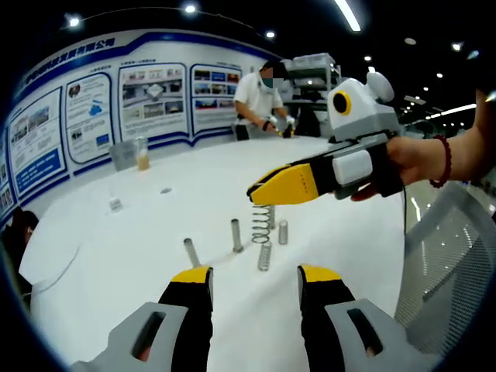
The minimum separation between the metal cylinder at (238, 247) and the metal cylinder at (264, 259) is 1.1 inches.
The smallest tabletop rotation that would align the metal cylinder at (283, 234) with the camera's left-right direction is 80°.
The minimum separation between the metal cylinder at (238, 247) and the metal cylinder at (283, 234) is 2.4 inches.
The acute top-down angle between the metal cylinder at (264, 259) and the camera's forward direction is 12°.
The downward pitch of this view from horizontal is 23°.
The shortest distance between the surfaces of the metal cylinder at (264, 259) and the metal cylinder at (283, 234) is 0.6 inches.
